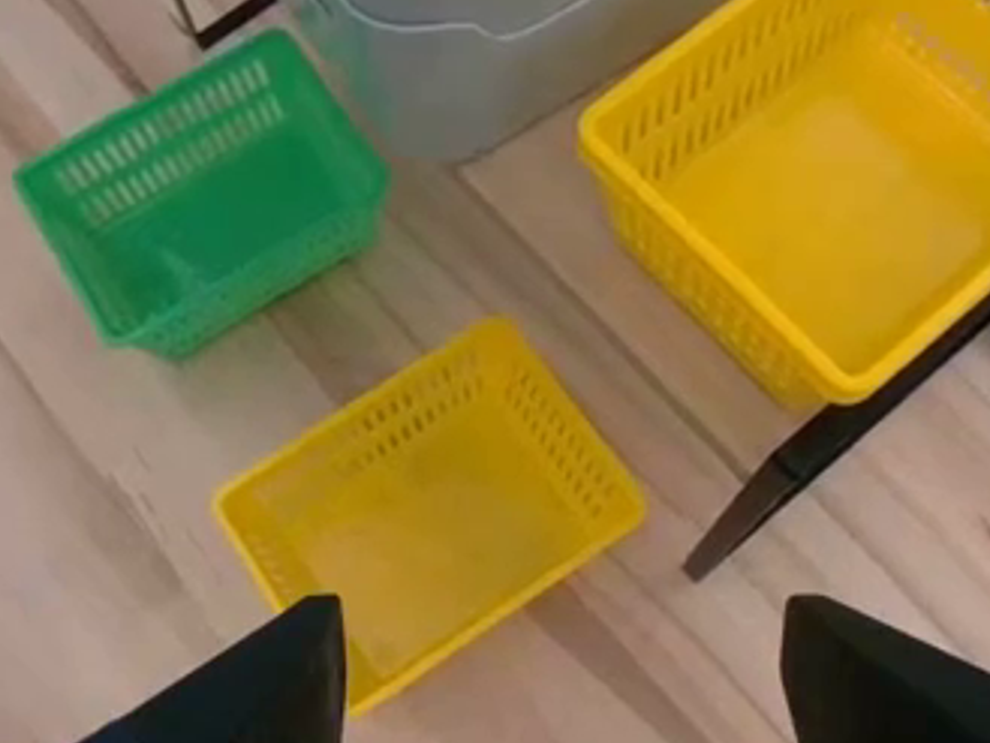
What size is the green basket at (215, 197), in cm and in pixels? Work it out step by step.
True size: about 15.6 cm
Edge pixels: (69, 280), (349, 121)
Size in pixels = sqrt((349 - 69)^2 + (280 - 121)^2) = 322 px
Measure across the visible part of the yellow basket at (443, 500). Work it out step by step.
True size: about 15.3 cm
Edge pixels: (285, 607), (575, 408)
Size in pixels = sqrt((575 - 285)^2 + (607 - 408)^2) = 352 px
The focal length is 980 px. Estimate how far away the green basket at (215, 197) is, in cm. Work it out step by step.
Depth = focal length * true size / size in pixels = 980 * 15.6 / 322 = 47.5 cm
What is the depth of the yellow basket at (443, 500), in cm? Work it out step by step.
Depth = focal length * true size / size in pixels = 980 * 15.3 / 352 = 42.6 cm
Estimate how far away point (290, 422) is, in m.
0.486
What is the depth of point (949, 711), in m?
0.076
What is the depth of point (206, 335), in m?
0.483
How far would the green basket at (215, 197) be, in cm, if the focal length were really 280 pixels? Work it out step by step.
Depth = focal length * true size / size in pixels = 280 * 15.6 / 322 = 13.6 cm
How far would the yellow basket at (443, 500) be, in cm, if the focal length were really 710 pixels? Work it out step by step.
Depth = focal length * true size / size in pixels = 710 * 15.3 / 352 = 30.9 cm
